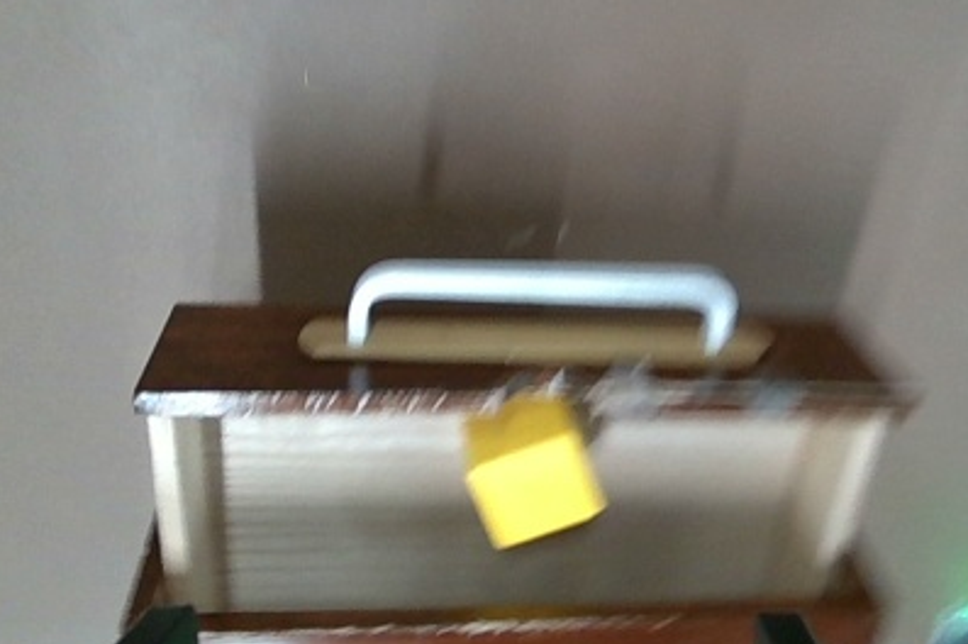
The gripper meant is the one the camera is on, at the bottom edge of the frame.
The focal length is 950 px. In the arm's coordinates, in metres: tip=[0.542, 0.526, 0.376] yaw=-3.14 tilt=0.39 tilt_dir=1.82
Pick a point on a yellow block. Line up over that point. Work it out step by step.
Yellow block: at (530, 469)
Going straight down, the gripper lands at: (447, 65)
Error right in the image ≈ 0.025 m
Error up in the image ≈ -0.137 m
Image right, in the arm's axes = (cos(yaw), sin(yaw)) = (cos(-3.14), sin(-3.14)) = (-1.000, -0.002)
Image up, in the arm's axes = (-sin(yaw), cos(yaw)) = (0.002, -1.000)
Move = error right × image right + error up × image up = 0.025 × (-1.000, -0.002) + (-0.137) × (0.002, -1.000) = (-0.025, 0.137) m
New position = tip + move = (0.542, 0.526) + (-0.025, 0.137) = (0.517, 0.663) m
Length of the move = √((-0.025)² + 0.137²) = 0.139 m
Lined up before moving (within 0.02 m)? 0.139 ≥ 0.02, so no
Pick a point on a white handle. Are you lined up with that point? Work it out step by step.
White handle: at (508, 281)
Going straight down, the gripper lands at: (447, 65)
Error right in the image ≈ 0.019 m
Error up in the image ≈ -0.053 m
Image right, in the arm's axes = (cos(yaw), sin(yaw)) = (cos(-3.14), sin(-3.14)) = (-1.000, -0.002)
Image up, in the arm's axes = (-sin(yaw), cos(yaw)) = (0.002, -1.000)
Move = error right × image right + error up × image up = 0.019 × (-1.000, -0.002) + (-0.053) × (0.002, -1.000) = (-0.019, 0.053) m
New position = tip + move = (0.542, 0.526) + (-0.019, 0.053) = (0.523, 0.579) m
Length of the move = √((-0.019)² + 0.053²) = 0.056 m
Lined up (within 0.02 m)? 0.056 ≥ 0.02, so no
